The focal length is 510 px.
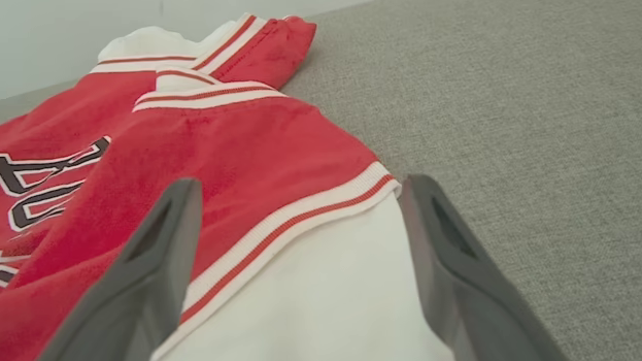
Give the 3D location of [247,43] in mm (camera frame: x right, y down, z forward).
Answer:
(-43, -83, 304)

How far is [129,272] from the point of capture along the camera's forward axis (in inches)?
3.34

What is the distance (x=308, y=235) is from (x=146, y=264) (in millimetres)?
115

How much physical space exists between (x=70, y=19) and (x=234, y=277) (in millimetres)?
507

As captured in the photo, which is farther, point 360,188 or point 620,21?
point 620,21

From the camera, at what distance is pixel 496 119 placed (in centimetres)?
23.6

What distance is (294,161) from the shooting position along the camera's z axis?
21.8 centimetres

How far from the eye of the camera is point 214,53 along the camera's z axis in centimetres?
30.5

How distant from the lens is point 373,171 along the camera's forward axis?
0.206 meters

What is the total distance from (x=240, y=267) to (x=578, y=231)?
0.123m

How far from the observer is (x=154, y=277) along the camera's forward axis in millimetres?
85

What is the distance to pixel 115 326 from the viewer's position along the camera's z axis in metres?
0.075

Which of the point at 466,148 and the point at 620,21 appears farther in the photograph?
the point at 620,21

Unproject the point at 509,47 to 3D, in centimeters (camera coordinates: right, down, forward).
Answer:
(10.7, -7.5, 28.5)

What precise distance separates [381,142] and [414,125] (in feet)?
0.064

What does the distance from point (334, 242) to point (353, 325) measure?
35mm

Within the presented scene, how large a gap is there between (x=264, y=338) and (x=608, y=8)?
11.17 inches

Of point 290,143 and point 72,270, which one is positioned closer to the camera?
point 72,270

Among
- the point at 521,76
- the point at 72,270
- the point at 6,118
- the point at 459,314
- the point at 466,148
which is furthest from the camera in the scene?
the point at 6,118

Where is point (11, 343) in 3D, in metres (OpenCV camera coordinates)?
(-0.100, 0.053, 0.162)

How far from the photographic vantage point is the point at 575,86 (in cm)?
24.5

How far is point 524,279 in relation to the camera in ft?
0.559

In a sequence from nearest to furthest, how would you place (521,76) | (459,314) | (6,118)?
(459,314) < (521,76) < (6,118)
